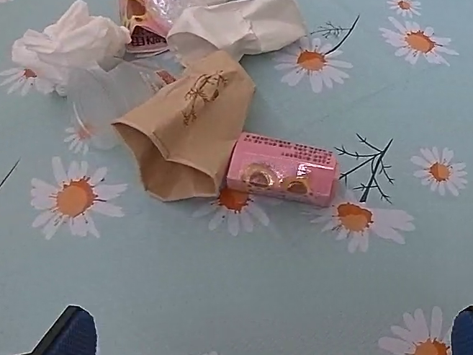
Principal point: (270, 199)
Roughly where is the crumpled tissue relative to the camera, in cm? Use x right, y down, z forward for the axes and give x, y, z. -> (-13.0, -8.8, 25.5)
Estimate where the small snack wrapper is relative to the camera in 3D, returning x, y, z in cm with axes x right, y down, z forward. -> (-9.7, -12.0, 30.4)
